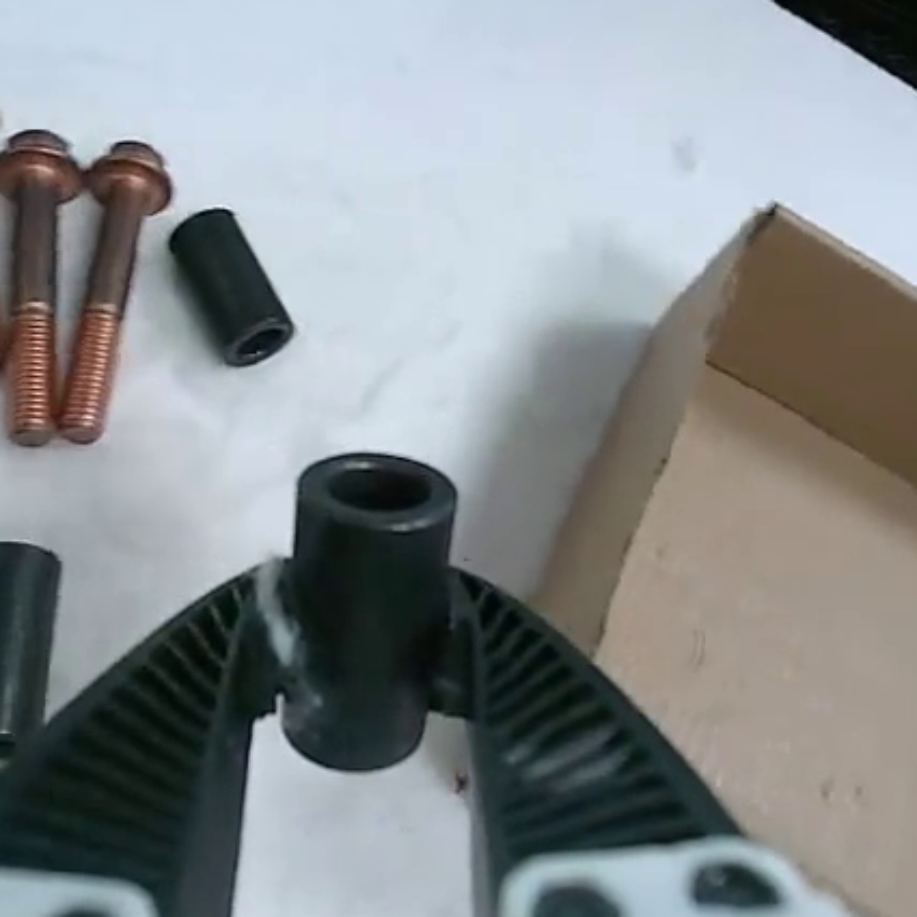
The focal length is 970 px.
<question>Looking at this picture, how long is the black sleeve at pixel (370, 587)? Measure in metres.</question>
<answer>I make the black sleeve at pixel (370, 587) about 0.042 m.</answer>
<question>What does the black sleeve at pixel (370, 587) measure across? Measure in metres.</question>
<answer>That'd be about 0.024 m.</answer>
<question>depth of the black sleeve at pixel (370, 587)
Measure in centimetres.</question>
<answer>It's roughly 11.8 cm from the lens.</answer>
